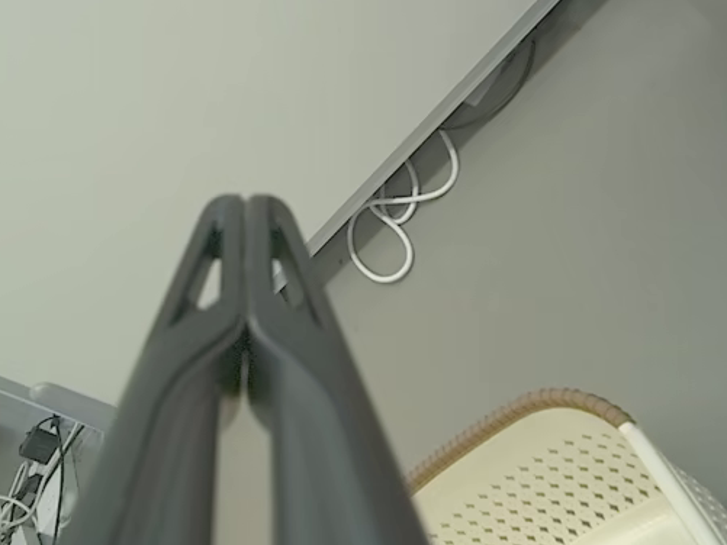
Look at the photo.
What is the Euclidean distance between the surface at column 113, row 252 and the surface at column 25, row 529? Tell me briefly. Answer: It comes to 0.830 meters.
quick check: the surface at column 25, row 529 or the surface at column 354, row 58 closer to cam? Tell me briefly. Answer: It looks like the surface at column 354, row 58 is nearer.
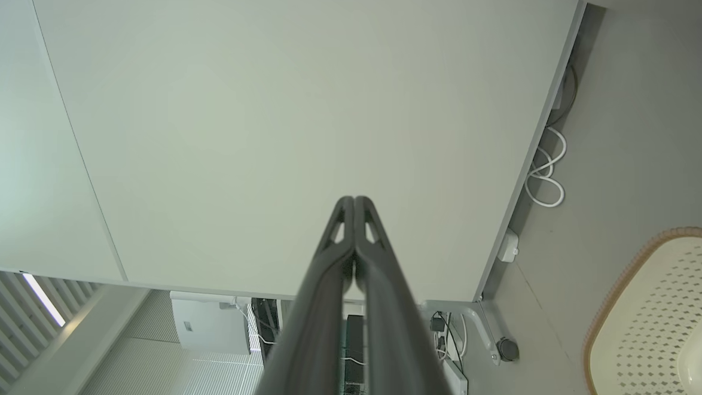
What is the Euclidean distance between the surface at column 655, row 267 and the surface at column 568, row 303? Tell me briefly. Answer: It comes to 0.379 meters.
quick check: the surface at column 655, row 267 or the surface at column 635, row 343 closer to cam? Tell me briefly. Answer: It looks like the surface at column 655, row 267 is nearer.
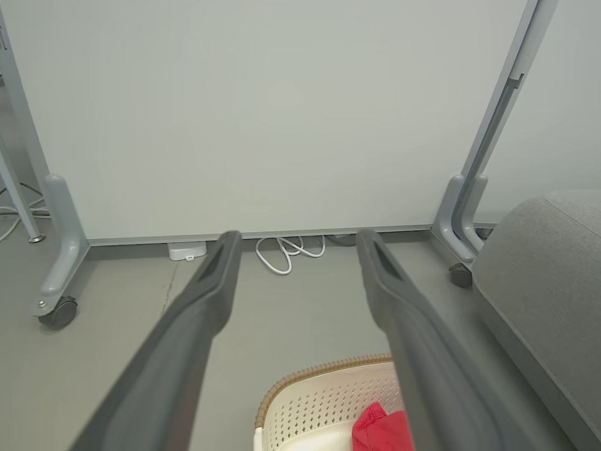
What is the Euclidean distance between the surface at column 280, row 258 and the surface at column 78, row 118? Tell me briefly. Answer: It comes to 0.542 meters.
